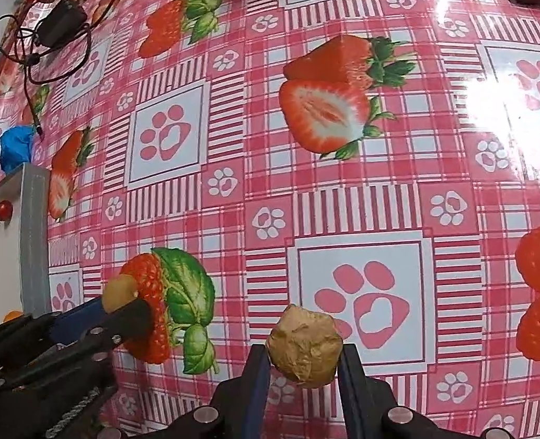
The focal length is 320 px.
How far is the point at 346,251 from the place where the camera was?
16.3 cm

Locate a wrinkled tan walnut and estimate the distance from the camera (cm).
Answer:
(305,352), 10.7 cm

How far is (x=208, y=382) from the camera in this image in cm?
18.1

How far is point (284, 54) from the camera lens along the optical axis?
7.81 inches

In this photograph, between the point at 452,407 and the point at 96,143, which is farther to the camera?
the point at 96,143

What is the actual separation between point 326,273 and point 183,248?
9.3 centimetres

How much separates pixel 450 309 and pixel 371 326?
42 millimetres

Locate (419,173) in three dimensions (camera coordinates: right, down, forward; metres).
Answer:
(0.078, -0.026, 0.156)

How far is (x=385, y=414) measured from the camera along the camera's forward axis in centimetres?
6.7

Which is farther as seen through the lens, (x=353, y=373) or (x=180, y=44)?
(x=180, y=44)

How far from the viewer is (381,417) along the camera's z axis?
67mm

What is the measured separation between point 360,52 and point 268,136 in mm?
80

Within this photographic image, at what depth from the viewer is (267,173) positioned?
187 mm

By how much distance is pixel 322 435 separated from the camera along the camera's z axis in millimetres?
149

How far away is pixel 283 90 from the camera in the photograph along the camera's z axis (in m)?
0.19

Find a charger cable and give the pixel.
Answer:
(59, 25)

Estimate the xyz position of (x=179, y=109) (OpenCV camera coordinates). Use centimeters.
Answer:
(-6.7, -8.2, 22.2)

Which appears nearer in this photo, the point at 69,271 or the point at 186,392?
the point at 186,392

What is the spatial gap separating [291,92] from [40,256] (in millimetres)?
267
